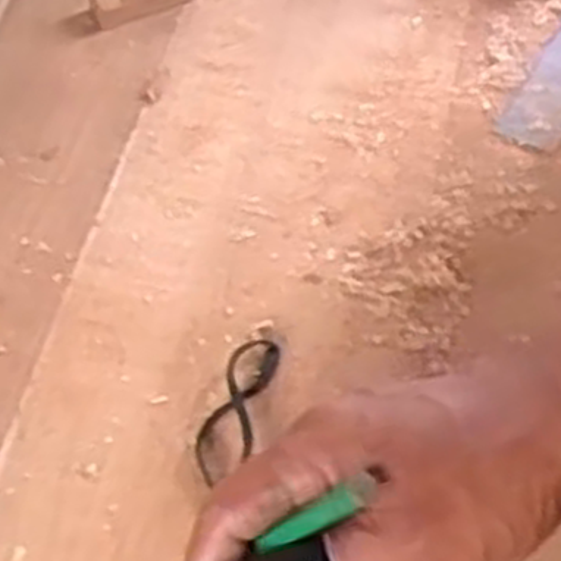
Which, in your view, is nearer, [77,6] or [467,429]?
[467,429]

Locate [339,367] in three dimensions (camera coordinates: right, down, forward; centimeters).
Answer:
(2.8, 4.0, 56.0)

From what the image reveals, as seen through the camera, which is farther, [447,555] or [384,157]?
[384,157]

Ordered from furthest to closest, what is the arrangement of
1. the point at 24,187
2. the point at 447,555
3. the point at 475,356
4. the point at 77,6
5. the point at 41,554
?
the point at 77,6 > the point at 24,187 > the point at 475,356 > the point at 41,554 > the point at 447,555

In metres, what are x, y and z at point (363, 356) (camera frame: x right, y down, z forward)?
(0.039, 0.035, 0.563)

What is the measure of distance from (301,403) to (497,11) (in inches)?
11.28

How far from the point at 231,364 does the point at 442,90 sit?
0.211 m

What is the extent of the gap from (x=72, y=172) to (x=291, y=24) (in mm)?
165

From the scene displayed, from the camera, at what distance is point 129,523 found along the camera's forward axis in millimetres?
517

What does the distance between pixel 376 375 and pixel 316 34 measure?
0.229 meters

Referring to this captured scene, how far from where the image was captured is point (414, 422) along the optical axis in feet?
1.240

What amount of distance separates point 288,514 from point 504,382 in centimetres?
8.1

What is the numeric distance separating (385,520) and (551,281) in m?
0.246

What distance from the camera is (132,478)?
529mm

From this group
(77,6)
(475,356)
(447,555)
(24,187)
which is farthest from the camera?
(77,6)

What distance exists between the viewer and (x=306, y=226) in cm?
60.8

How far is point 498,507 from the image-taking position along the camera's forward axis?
14.51 inches

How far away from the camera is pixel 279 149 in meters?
0.639

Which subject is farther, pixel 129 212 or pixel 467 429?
pixel 129 212

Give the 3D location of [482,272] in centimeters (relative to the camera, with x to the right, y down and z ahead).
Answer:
(9.9, -0.4, 58.7)

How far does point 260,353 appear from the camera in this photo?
56.2 centimetres

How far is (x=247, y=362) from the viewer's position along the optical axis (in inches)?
22.04

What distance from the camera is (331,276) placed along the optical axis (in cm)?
58.8
